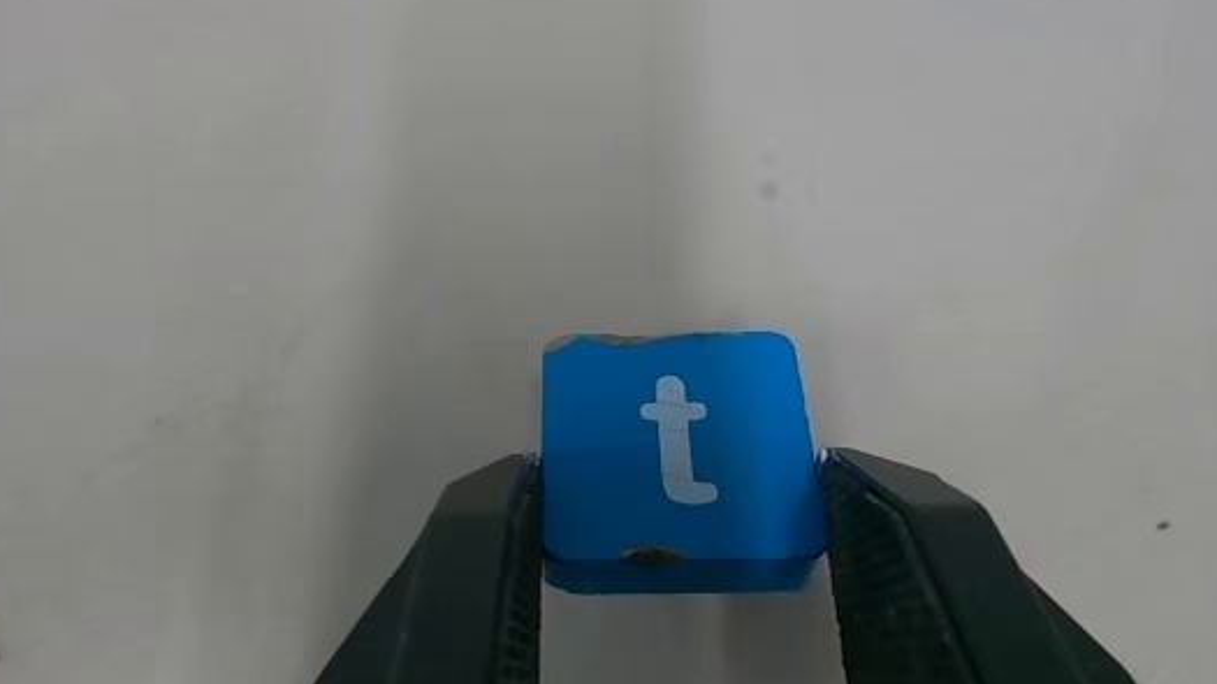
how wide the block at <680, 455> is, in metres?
Approx. 0.029 m.
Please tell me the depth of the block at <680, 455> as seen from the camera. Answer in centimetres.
Approx. 9.9 cm.
